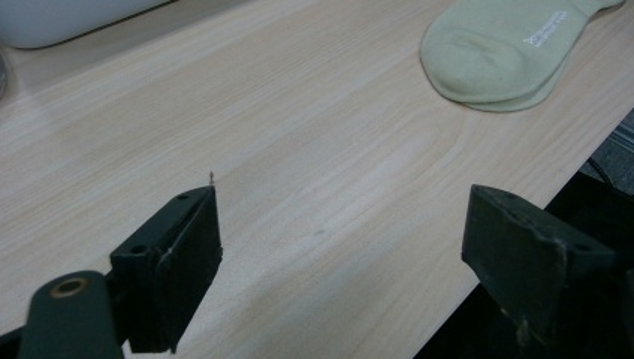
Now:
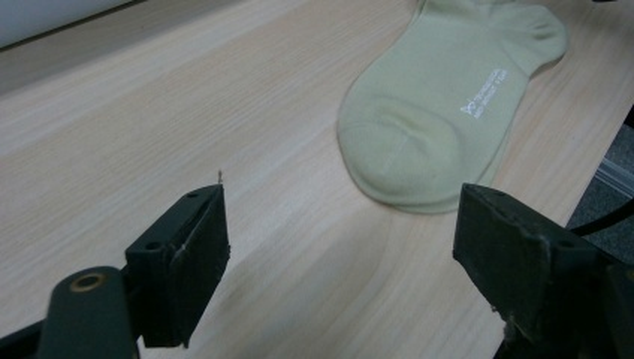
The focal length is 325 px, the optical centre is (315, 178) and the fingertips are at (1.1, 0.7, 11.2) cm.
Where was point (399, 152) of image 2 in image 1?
[473, 63]
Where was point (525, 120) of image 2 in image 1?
[583, 49]
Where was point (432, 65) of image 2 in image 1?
[498, 8]
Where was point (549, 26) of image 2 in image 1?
out of view
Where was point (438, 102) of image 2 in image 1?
[504, 35]
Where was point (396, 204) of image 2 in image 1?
[469, 102]
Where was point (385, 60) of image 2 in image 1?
[457, 4]
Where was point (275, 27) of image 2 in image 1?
out of view
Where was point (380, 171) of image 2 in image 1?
[457, 75]
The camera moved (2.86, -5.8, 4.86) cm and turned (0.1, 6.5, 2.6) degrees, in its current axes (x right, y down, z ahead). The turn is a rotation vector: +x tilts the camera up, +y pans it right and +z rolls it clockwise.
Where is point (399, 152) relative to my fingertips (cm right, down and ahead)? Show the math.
Match in image 1: (473, 63)
Lens distortion: small
With the camera's turn undone = (473, 63) rotated by (-0.1, -6.5, -2.6) degrees = (425, 63)
Disparity in y = 63 - 152 = -89 px
Pixels from centre = 63 - 178 = -115 px
Depth = (focal length * move down - pixels from centre * move ahead) / disparity = (325 * (-5.8) - (-115) * 4.86) / (-89) = (-1885 - (-558.9)) / (-89) = -1326.1 / (-89) = 14.9 cm
Right of the camera = (x - centre x) * depth / focal length = (399 - 315) * 14.9 / 325 = 3.9 cm
Down from the camera = (y - centre y) * depth / focal length = (152 - 178) * 14.9 / 325 = -1.2 cm
Offset = (right, down, depth) - fingertips = (3.9, -1.2, 14.9) - (1.1, 0.7, 11.2) = (2.8, -1.9, 3.7) cm
If I closed now, would that point be between the fingertips? no
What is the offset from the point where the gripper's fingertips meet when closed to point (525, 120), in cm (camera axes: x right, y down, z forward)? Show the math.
Match in image 1: (583, 49)
Lens distortion: small
With the camera's turn undone = (583, 49) rotated by (-0.1, -6.5, -2.6) degrees = (521, 50)
Disparity in y = 50 - 120 = -70 px
Pixels from centre = 50 - 178 = -128 px
Depth = (focal length * move down - pixels from centre * move ahead) / disparity = (325 * (-5.8) - (-128) * 4.86) / (-70) = (-1885 - (-622.08)) / (-70) = -1262.92 / (-70) = 18.0 cm
Right of the camera ~ 11.8 cm
Down from the camera ~ -3.3 cm
Offset = (right, down, depth) - fingertips = (11.8, -3.3, 18.0) - (1.1, 0.7, 11.2) = (10.7, -4.0, 6.8) cm
If I closed now, would that point be between the fingertips? no
